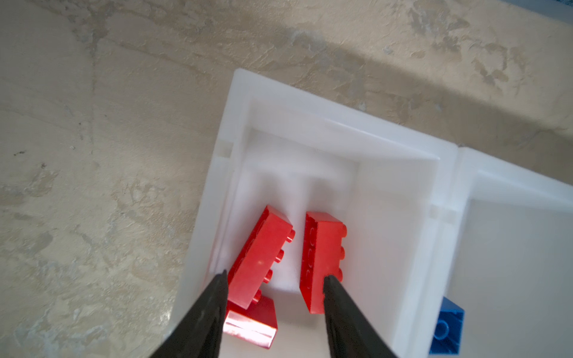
[INFO] the red lego at <249, 272> horizontal offset from tool tip: left: 0.018 meters
[INFO] TCP approach offset of the red lego at <249, 272>: 0.034 meters
